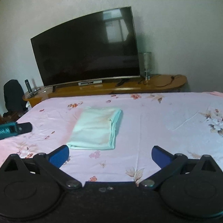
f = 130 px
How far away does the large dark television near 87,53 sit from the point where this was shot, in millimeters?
1134 mm.

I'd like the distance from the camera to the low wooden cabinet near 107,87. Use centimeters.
117.7 cm.

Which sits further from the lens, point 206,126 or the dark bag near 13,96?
The dark bag near 13,96.

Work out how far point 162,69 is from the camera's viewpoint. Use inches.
50.1 in.

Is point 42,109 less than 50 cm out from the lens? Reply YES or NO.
NO.

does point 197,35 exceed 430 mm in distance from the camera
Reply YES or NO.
YES.

